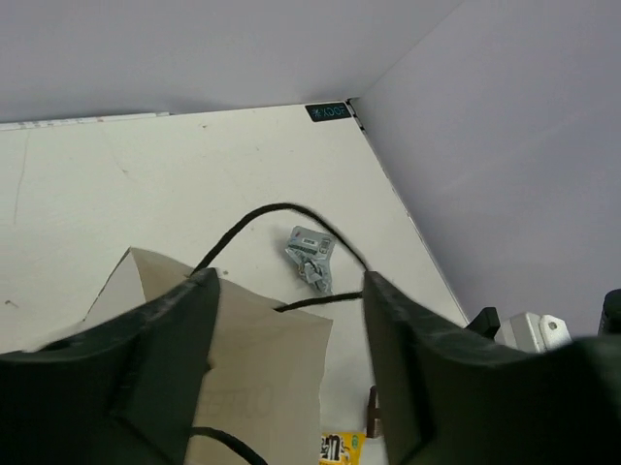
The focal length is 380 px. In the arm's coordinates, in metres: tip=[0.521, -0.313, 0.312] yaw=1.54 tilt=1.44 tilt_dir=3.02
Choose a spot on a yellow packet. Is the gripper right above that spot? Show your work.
Yellow packet: pixel (342, 448)
Spot straight below the gripper: (126, 379)
Gap right in the image ≈ 0.237 m
Gap up in the image ≈ -0.053 m
Image right, in the arm's axes = (cos(yaw), sin(yaw)) = (cos(1.54), sin(1.54)) = (0.031, 1.000)
Image up, in the arm's axes = (-sin(yaw), cos(yaw)) = (-1.000, 0.031)
Move = gap right × image right + gap up × image up = 0.237 × (0.031, 1.000) + (-0.053) × (-1.000, 0.031) = (0.060, 0.235) m
New position = tip + move = (0.521, -0.313) + (0.060, 0.235) = (0.581, -0.078) m
Length of the move = √(0.060² + 0.235²) = 0.243 m
Lined up (within 0.02 m)? 0.243 ≥ 0.02, so no
